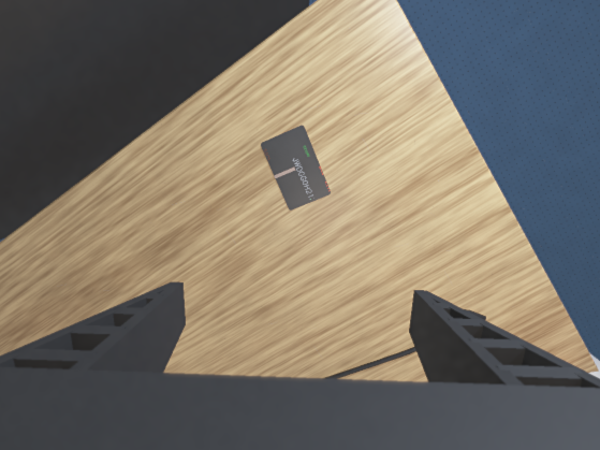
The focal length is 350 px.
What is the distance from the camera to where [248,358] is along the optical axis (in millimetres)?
473

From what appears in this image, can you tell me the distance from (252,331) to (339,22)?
381mm

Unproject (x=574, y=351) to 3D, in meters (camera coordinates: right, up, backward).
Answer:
(0.359, -0.166, -0.463)

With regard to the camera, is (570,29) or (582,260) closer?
(570,29)

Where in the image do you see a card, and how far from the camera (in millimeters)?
[295,168], 402 millimeters

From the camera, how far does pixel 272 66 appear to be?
0.373m

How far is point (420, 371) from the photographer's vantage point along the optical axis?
0.475 metres

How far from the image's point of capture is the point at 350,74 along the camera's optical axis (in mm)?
374

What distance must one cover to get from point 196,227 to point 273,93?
181mm

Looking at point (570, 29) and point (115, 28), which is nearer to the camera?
point (115, 28)

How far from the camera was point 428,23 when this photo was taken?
3.843ft

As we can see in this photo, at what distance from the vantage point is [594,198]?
4.356ft

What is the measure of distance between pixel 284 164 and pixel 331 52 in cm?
13.0

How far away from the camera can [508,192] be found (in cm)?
132.6

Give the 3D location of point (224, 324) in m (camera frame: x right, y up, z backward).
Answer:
(-0.099, -0.131, -0.460)

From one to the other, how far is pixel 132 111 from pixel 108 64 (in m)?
0.232

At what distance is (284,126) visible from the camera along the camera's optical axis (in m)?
0.390
